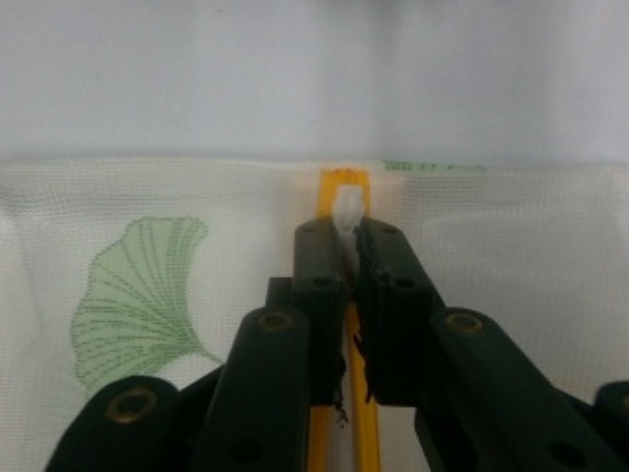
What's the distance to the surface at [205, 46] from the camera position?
The surface at [205, 46] sits about 11.7 centimetres away.
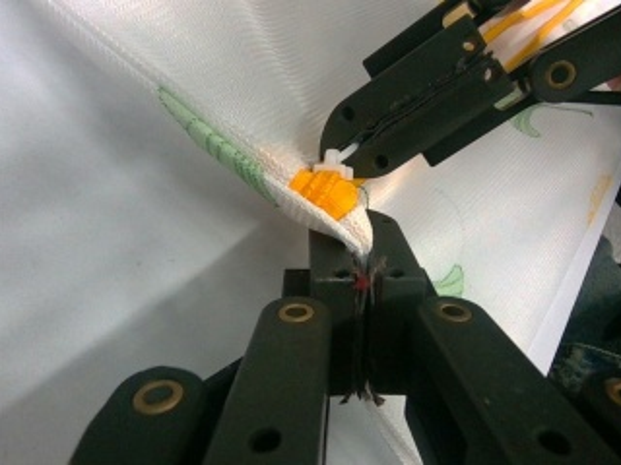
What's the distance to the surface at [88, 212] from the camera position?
The surface at [88, 212] sits about 10.3 centimetres away.
